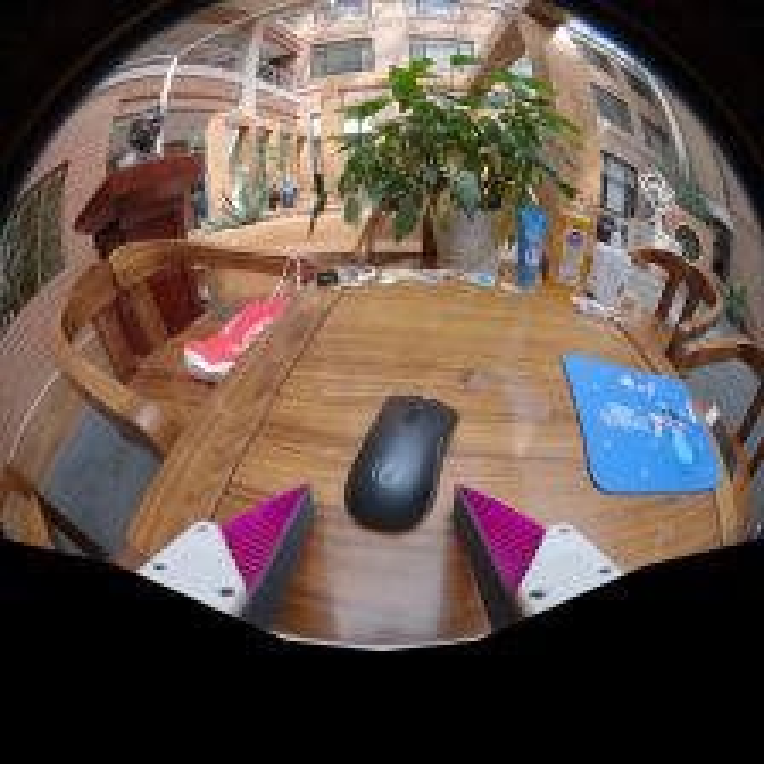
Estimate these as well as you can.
The true width of the dark mouse at column 393, row 475 is 6 cm.
In this image, the depth of the dark mouse at column 393, row 475 is roughly 18 cm.
By my estimate, the potted plant at column 462, row 165 is 73 cm from the camera.
